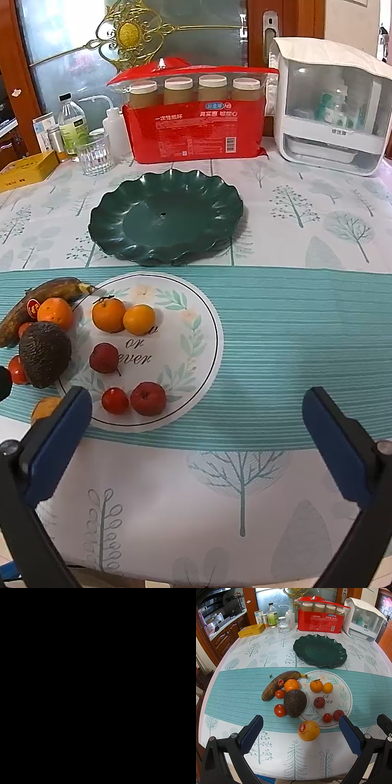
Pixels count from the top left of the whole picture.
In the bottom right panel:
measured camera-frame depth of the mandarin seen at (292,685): 264 millimeters
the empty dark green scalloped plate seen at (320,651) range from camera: 383 millimeters
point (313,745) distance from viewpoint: 205 millimeters
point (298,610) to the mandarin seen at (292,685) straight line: 443 millimeters
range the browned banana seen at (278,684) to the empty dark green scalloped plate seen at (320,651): 247 millimeters
